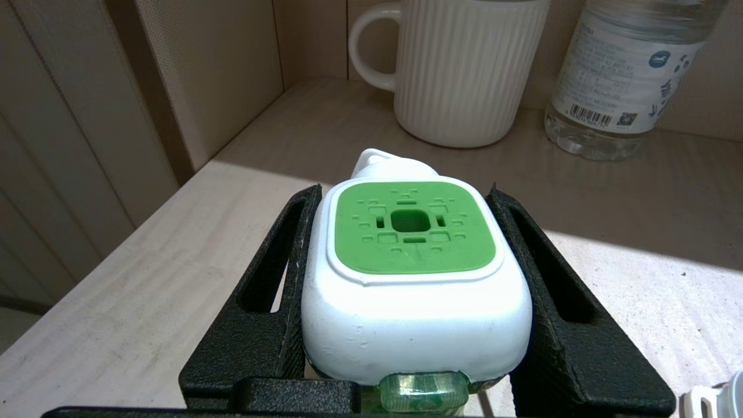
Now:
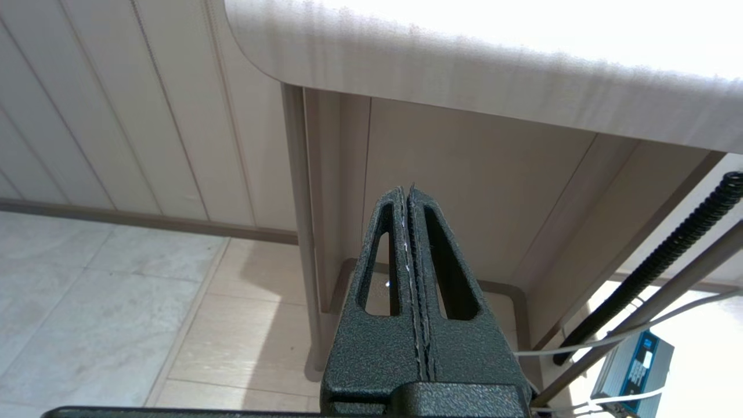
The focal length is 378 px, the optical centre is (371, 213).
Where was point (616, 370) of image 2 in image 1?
out of view
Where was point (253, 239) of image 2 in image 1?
hidden
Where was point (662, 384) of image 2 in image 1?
out of view
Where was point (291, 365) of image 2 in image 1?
out of view
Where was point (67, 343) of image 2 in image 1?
out of view
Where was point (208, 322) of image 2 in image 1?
out of view
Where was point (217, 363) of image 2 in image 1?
out of view
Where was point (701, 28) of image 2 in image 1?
out of view
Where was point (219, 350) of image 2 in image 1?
out of view
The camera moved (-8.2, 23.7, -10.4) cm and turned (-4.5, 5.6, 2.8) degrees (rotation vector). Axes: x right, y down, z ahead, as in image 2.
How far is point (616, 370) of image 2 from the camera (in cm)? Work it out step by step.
Match in image 1: out of view, so can't triangulate
Estimated depth ≈ 77.7 cm
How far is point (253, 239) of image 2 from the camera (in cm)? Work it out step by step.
Match in image 1: hidden, so can't triangulate
Estimated depth ≈ 97.8 cm
